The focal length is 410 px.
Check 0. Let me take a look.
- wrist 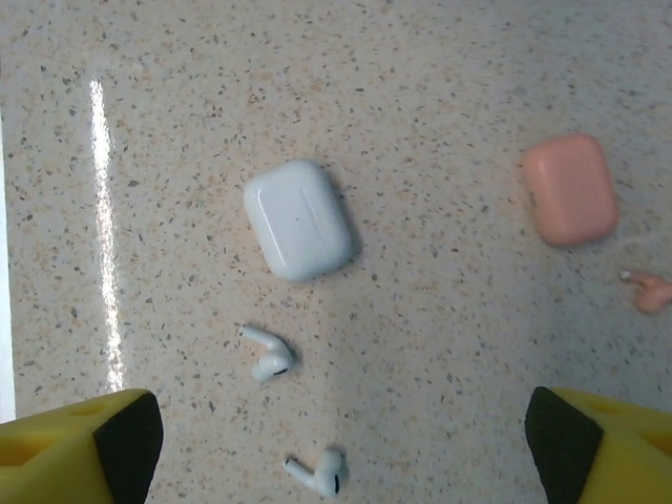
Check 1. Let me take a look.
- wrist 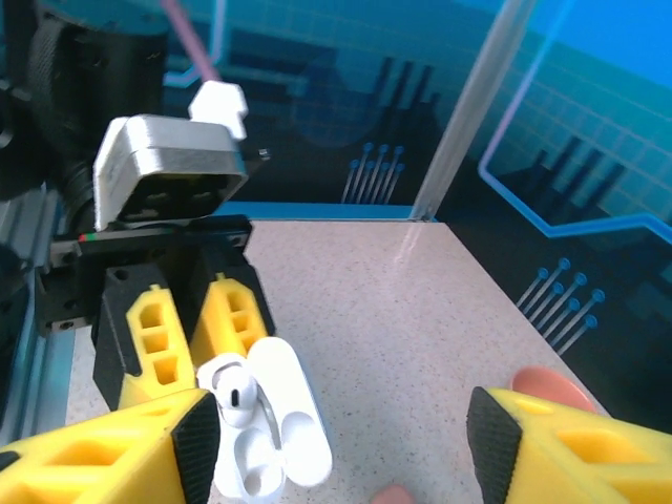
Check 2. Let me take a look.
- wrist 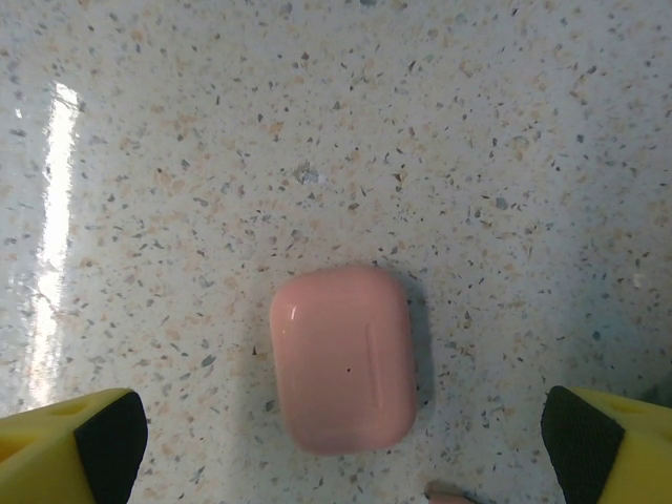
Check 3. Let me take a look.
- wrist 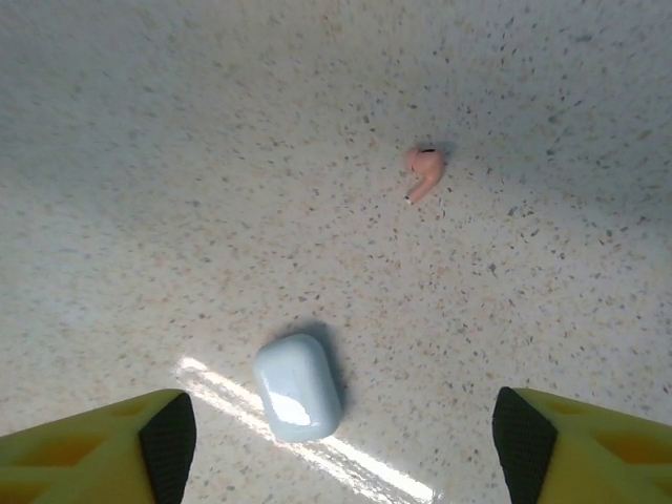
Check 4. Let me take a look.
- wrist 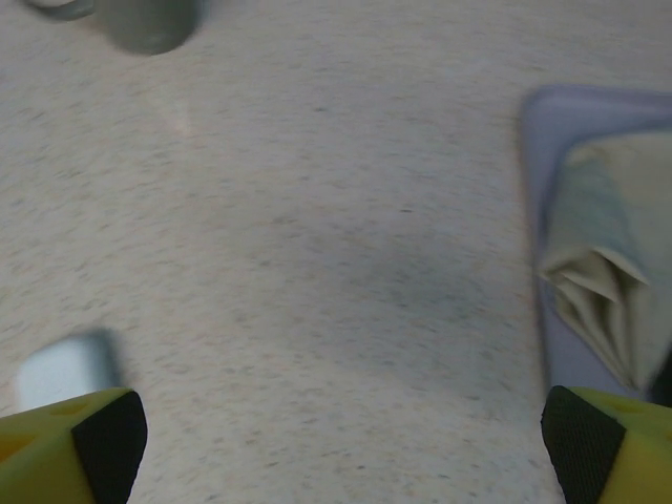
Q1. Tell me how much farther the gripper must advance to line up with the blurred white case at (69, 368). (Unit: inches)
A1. 3.9

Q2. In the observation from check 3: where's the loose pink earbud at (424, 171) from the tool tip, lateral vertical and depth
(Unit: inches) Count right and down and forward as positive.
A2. 1.8, -0.6, 6.0

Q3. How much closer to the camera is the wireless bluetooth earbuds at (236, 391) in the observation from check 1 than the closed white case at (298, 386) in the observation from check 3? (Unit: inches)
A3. 2.8

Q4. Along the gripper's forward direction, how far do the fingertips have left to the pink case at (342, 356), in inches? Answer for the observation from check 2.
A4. 1.2

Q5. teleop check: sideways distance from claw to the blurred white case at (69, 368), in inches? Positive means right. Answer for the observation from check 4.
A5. -5.7

